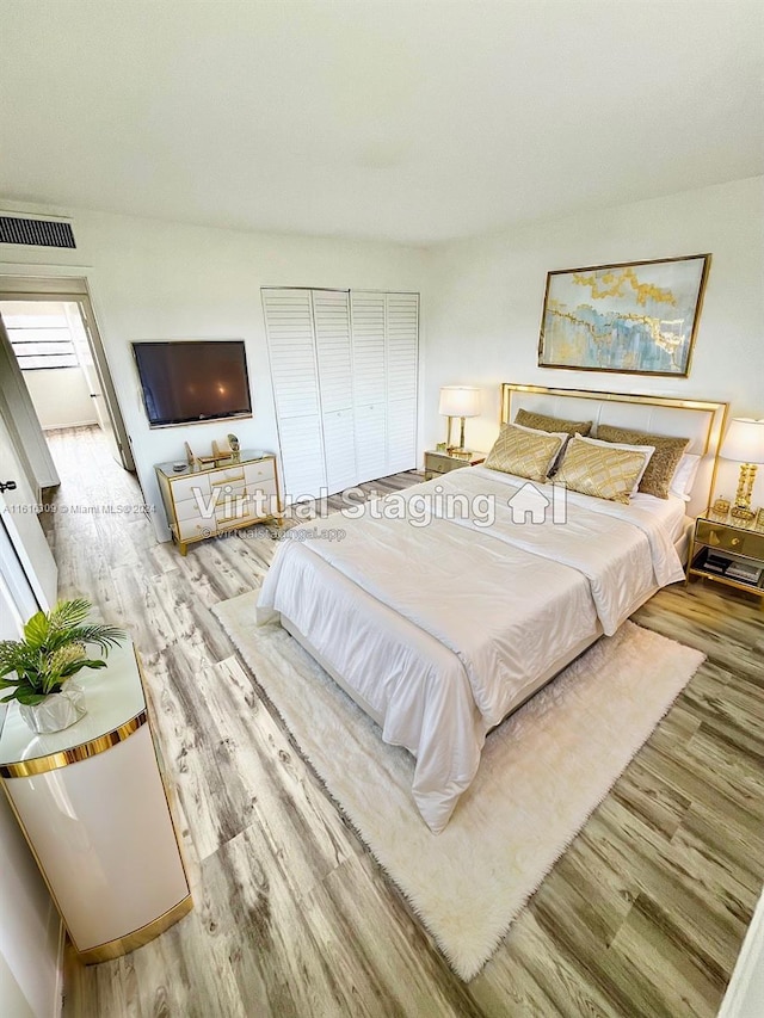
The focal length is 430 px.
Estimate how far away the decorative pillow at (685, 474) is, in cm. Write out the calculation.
Opposite edges: (690, 453), (678, 499)
Actual span: about 32.5 cm
Apparent span = sqrt((690 - 678)^2 + (499 - 453)^2) = 48 px
Distance = focal length * actual span / apparent span = 430 * 32.5 / 48 = 291.1 cm
